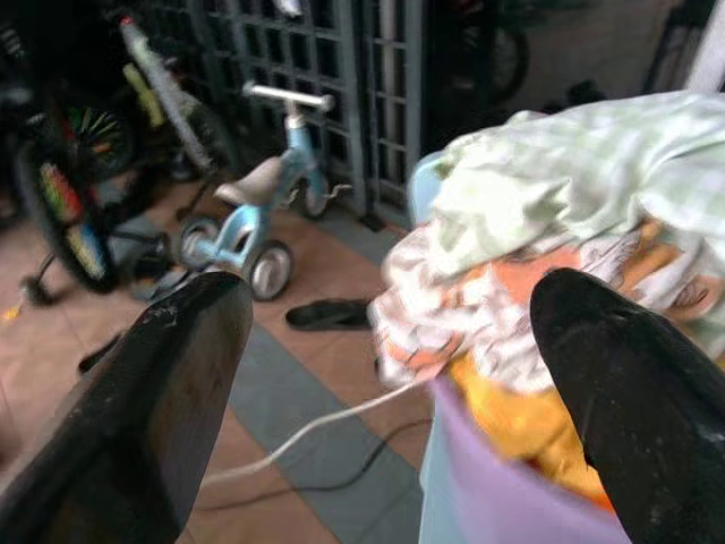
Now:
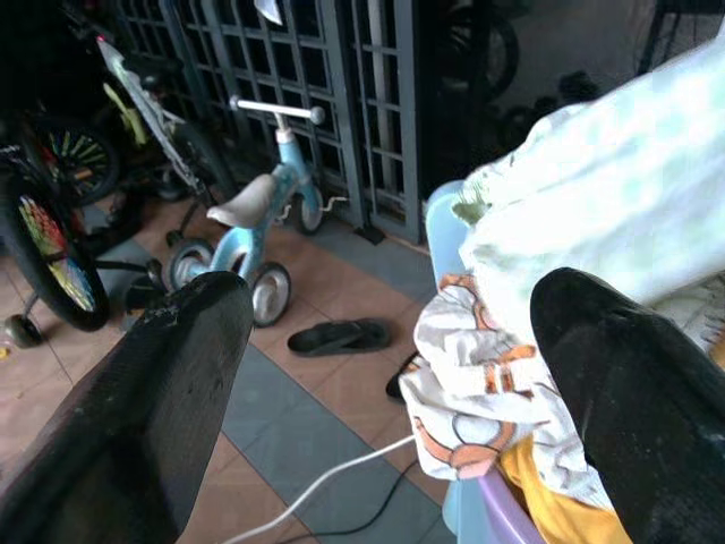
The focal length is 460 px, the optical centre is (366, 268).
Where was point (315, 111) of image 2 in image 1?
[326, 99]
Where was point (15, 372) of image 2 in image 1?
[25, 330]
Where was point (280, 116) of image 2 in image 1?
[292, 102]
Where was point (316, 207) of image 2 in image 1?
[321, 194]
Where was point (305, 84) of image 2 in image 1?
[318, 74]
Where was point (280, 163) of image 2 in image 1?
[289, 148]
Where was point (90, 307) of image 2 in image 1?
[100, 274]
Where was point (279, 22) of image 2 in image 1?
[297, 13]
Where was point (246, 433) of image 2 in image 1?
[240, 397]
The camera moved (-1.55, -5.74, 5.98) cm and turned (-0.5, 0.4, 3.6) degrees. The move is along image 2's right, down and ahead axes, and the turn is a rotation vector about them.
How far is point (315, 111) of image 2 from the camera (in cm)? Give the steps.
Same point in image 1: (326, 99)
Lens distortion: small
Without the rotation = (326, 99) rotated by (0.5, -0.4, -3.6) degrees = (312, 97)
Parallax in y = 97 − 111 = -14 px
Pixels from centre = 97 − 268 = -171 px
Depth = (focal length × move down − pixels from centre × move ahead) / parallax = (460 × (-5.74) − (-171) × 5.98) / (-14) = (-2640.4 − (-1022.58)) / (-14) = -1617.82 / (-14) = 115.6 cm
